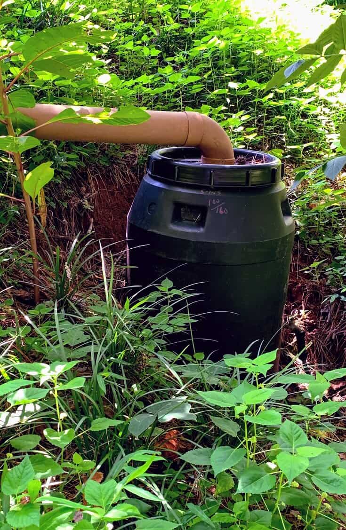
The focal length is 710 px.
What size is the large green leaf at (x=104, y=116) along its longest edge? [cm] Digits only.

27

Give me a length estimate for the barrel lid. [cm] Digits only.

42

Measure the width of the brown drain pipe from the image. [cm] Digits only.

11

The black plastic barrel width? [cm] Digits only.

55

